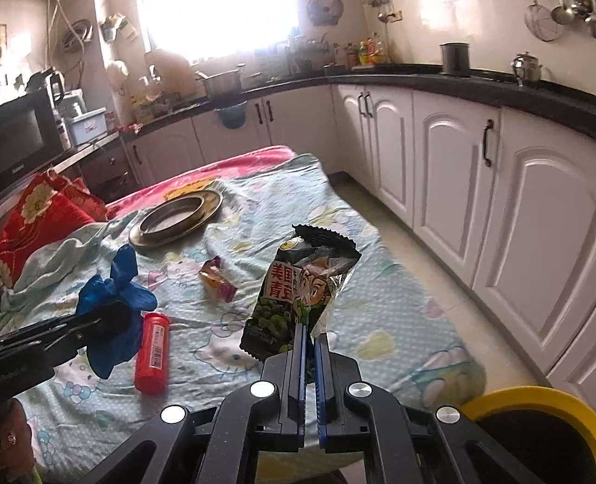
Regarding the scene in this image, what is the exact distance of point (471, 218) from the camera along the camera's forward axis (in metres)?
0.742

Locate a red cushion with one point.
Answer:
[41,210]

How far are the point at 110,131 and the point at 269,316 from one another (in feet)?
5.624

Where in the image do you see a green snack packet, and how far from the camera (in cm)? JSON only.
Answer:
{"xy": [301, 293], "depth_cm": 13.3}

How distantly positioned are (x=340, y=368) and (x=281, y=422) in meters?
0.033

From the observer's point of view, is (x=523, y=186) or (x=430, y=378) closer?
(x=430, y=378)

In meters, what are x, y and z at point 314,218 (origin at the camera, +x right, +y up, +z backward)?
(0.024, 0.034, -0.420)

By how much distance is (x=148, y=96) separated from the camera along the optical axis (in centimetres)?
154.2

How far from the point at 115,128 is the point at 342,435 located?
5.884 ft

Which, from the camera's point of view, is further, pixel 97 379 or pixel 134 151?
pixel 134 151

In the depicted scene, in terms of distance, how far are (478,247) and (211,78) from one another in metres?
1.602

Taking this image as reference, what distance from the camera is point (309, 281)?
0.134 metres

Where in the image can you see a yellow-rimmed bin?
(590, 427)

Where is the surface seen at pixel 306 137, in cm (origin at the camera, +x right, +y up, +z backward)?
(4.8, 64.0, -165.4)

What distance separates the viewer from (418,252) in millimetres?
1148

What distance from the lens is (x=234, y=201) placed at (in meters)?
0.512

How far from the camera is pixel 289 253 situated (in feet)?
0.451

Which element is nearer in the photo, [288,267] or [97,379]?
[288,267]

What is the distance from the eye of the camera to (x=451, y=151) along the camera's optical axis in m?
0.746

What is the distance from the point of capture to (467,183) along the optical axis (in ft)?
2.347
